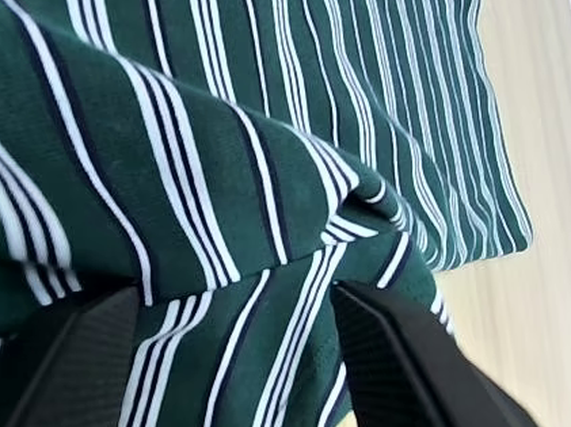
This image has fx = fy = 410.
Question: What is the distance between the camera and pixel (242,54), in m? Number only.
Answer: 0.141

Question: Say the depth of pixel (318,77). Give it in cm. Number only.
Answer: 17.0

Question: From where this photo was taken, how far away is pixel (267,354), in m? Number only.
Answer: 0.112

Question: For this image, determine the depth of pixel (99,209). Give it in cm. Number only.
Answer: 8.4

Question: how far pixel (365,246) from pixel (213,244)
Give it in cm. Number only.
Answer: 6.5

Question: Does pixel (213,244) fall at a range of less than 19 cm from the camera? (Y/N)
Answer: Y

